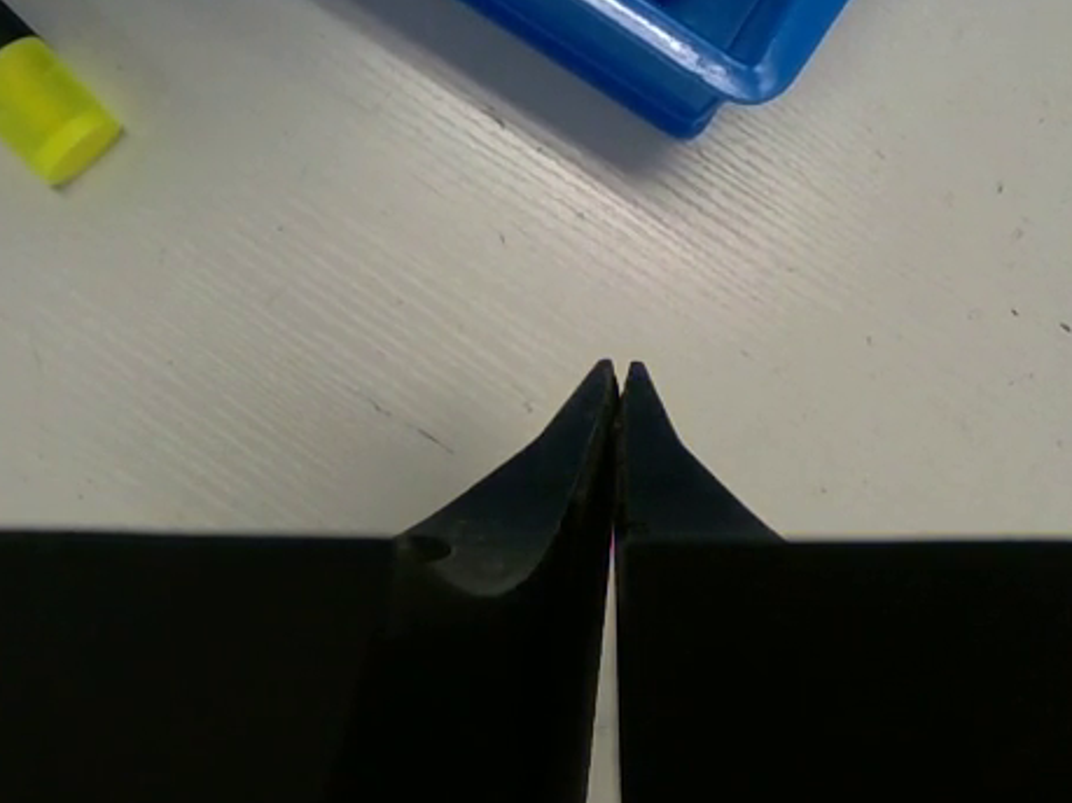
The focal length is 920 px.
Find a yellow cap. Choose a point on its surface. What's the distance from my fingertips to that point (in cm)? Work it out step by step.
Where the fingertips would meet: pixel (618, 384), depth: about 14.9 cm
Yellow cap: pixel (26, 94), depth: about 24.5 cm
Ahead = object depth - fingertip depth = 24.5 - 14.9 = 9.6 cm
Right of the fingertips: about -16.5 cm
Down from the fingertips: about -6.8 cm
Total distance = sqrt(ahead^2 + right^2 + down^2) = sqrt(9.6^2 + (-16.5)^2 + (-6.8)^2) = 20.3 cm
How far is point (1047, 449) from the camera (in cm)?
30.3
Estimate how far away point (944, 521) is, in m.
0.297
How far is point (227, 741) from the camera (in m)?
0.029
